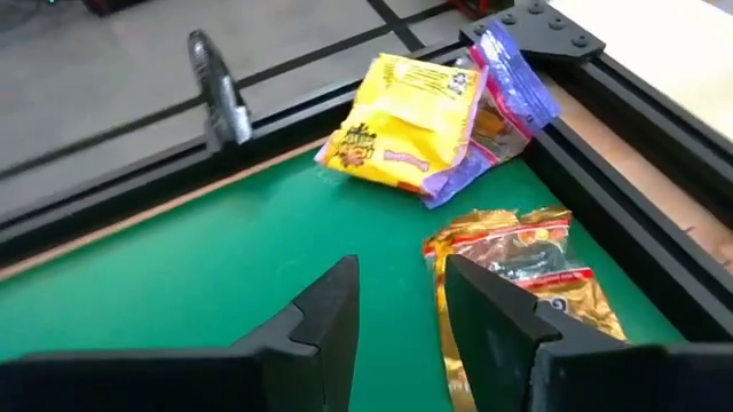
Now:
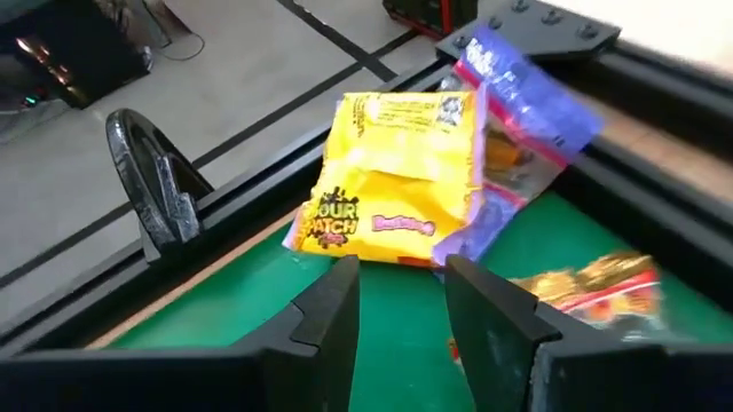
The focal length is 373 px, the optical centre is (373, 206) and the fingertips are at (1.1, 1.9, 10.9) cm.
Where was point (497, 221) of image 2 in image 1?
[475, 171]
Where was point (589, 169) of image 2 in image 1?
[547, 145]
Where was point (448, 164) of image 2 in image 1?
[448, 122]
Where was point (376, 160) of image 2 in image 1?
[395, 109]
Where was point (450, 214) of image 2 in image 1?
[441, 158]
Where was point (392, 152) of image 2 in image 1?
[409, 105]
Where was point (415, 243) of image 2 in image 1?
[412, 173]
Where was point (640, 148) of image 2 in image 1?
[593, 140]
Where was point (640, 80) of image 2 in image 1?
[611, 90]
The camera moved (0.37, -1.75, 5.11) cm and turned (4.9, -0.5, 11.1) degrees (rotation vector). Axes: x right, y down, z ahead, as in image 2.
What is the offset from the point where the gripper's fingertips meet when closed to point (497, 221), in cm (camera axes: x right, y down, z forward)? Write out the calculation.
Match in image 1: (475, 171)
Lens distortion: small
Corrected for the turn = (475, 171) rotated by (-4.9, 0.5, -11.1) degrees = (472, 184)
Disparity in y = 184 − 221 = -37 px
Pixels from centre = 184 − 206 = -22 px
Depth = (focal length × move down − pixels from centre × move ahead) / disparity = (373 × (-1.75) − (-22) × 5.11) / (-37) = (-652.75 − (-112.42)) / (-37) = -540.33 / (-37) = 14.6 cm
Right of the camera = (x − centre x) × depth / focal length = (497 − 373) × 14.6 / 373 = 4.9 cm
Down from the camera = (y − centre y) × depth / focal length = (221 − 206) × 14.6 / 373 = 0.6 cm
From the fingertips = (right, down, depth) − fingertips = (4.9, 0.6, 14.6) − (1.1, 1.9, 10.9) = (3.8, -1.3, 3.7) cm
Between the fingers? no
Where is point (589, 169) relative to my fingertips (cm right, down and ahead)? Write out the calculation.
Match in image 1: (547, 145)
Lens distortion: small
Corrected for the turn = (547, 145) rotated by (-4.9, 0.5, -11.1) degrees = (537, 145)
Disparity in x = 537 − 589 = -52 px
Pixels from centre = 537 − 373 = 164 px
Depth = (focal length × move right − pixels from centre × move ahead) / disparity = (373 × 0.37 − 164 × 5.11) / (-52) = (138.01 − 838.04) / (-52) = -700.03 / (-52) = 13.5 cm
Right of the camera = (x − centre x) × depth / focal length = (589 − 373) × 13.5 / 373 = 7.8 cm
Down from the camera = (y − centre y) × depth / focal length = (169 − 206) × 13.5 / 373 = -1.3 cm
From the fingertips = (right, down, depth) − fingertips = (7.8, -1.3, 13.5) − (1.1, 1.9, 10.9) = (6.7, -3.2, 2.6) cm
Between the fingers? no
